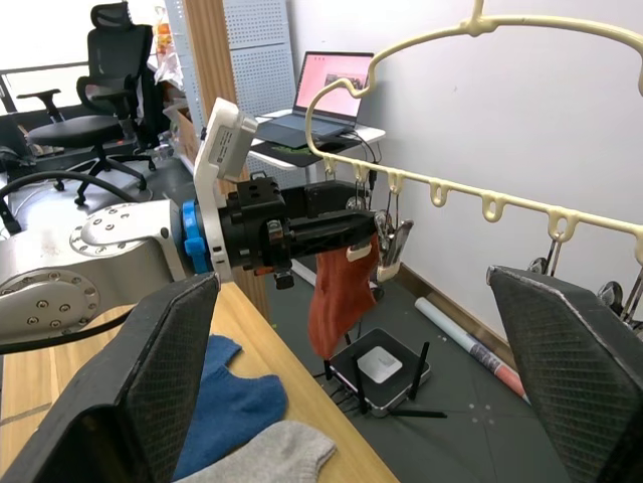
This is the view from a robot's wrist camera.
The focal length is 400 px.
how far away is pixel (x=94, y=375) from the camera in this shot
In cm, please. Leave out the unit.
6.2
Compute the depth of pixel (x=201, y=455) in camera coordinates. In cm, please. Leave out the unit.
36.1
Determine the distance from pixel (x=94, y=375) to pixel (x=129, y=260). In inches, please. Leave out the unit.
6.8
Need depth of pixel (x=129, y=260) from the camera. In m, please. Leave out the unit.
0.219
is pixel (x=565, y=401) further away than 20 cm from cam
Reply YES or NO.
NO
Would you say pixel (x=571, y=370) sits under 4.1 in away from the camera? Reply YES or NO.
YES
